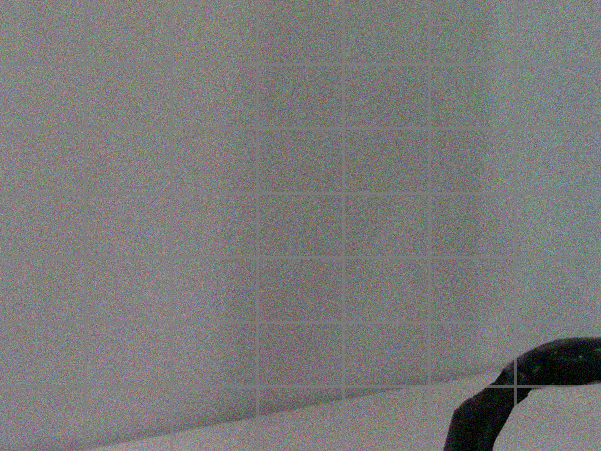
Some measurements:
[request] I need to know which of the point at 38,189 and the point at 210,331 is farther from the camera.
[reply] point at 210,331
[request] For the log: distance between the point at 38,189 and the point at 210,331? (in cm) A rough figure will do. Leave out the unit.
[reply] 17
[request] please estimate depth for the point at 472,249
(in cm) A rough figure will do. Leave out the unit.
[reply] 59
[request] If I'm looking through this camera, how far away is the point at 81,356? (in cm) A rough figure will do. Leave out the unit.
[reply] 43
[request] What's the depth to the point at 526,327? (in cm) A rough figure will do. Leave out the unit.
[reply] 64
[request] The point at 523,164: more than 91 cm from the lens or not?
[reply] No
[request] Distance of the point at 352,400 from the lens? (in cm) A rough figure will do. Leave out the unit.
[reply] 53
